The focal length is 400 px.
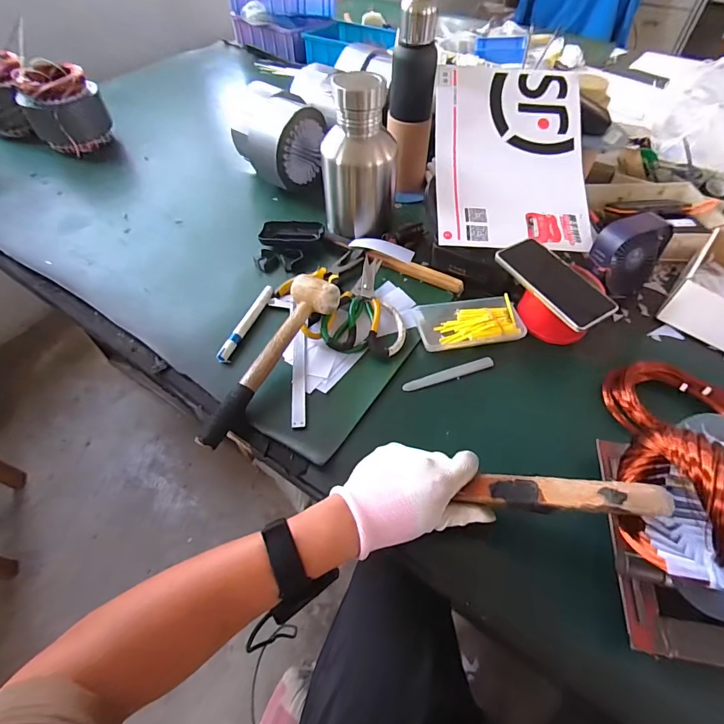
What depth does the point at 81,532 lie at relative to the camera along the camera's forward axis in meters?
1.225

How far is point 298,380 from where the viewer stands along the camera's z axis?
53.8 cm

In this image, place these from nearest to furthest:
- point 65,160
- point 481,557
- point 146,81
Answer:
point 481,557 → point 65,160 → point 146,81

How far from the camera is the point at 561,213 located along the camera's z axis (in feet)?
2.059

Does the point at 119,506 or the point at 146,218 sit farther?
the point at 119,506

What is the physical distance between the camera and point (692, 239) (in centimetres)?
66.6

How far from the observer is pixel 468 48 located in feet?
3.979

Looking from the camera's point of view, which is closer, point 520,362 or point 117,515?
point 520,362

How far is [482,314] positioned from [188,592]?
47.8 centimetres

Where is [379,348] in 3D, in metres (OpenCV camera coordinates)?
(0.025, -0.020, 0.564)

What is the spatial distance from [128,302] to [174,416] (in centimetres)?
84.5

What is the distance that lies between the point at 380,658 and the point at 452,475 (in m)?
0.265

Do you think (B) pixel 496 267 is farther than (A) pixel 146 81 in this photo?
No

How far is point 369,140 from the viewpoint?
2.010 feet

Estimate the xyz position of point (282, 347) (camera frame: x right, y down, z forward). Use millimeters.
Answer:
(-103, -19, 533)

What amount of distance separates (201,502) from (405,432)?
37.38 inches

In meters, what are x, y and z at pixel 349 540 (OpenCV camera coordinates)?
(-0.010, 0.155, 0.359)

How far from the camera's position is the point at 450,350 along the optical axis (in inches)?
22.31

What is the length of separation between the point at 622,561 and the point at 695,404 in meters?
0.269

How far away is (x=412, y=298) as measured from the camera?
0.635 metres

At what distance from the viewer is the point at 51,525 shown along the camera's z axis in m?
1.237

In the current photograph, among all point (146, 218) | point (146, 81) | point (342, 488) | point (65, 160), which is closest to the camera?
point (342, 488)

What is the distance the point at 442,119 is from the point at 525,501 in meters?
0.602
